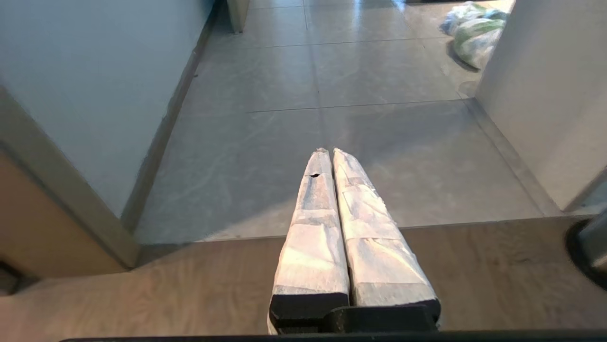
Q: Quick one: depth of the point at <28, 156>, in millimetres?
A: ~551 mm.
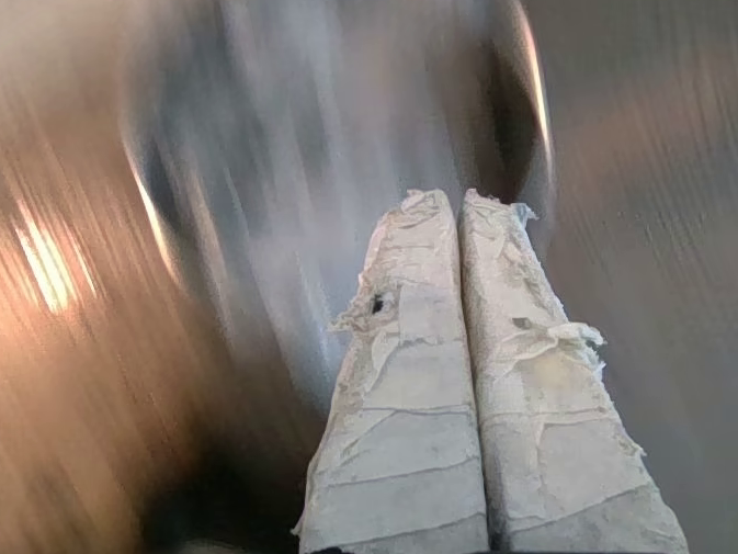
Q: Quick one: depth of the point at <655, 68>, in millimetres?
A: ~604 mm.
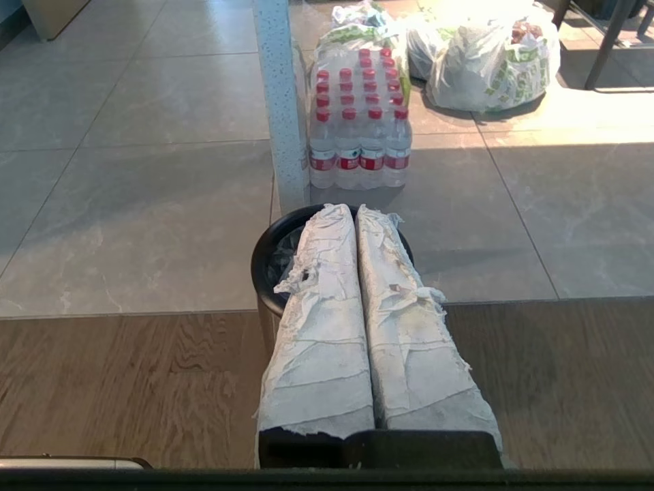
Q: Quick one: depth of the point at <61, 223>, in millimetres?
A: ~1090 mm.
